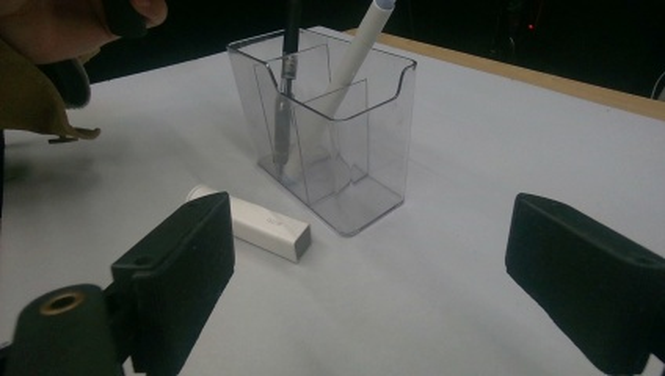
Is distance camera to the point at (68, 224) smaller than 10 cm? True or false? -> false
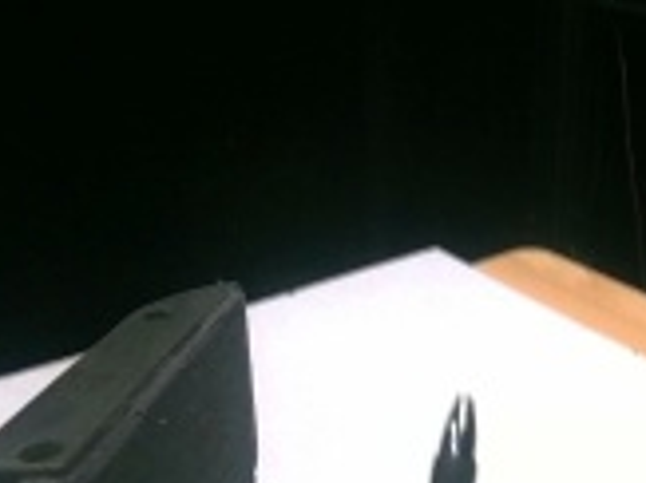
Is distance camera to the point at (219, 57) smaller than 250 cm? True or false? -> true
